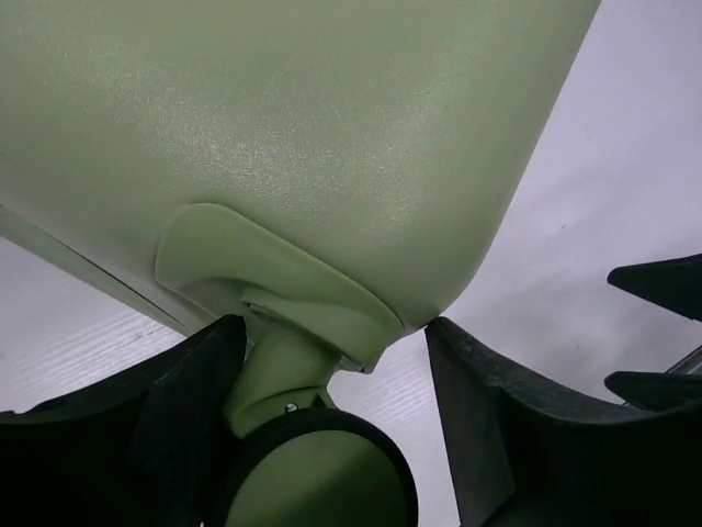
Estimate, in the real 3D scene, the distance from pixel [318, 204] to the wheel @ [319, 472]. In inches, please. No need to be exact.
About 3 inches.
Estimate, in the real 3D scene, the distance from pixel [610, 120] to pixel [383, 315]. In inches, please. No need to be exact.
About 18 inches.
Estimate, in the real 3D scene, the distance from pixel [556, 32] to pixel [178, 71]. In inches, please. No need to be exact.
About 5 inches.
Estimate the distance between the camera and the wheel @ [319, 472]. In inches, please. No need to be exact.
About 4 inches.
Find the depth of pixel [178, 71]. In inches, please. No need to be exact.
About 5 inches.
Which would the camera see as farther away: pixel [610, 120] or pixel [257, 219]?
Pixel [610, 120].
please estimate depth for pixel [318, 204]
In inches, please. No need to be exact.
About 5 inches.
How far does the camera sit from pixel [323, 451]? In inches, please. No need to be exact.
About 4 inches.
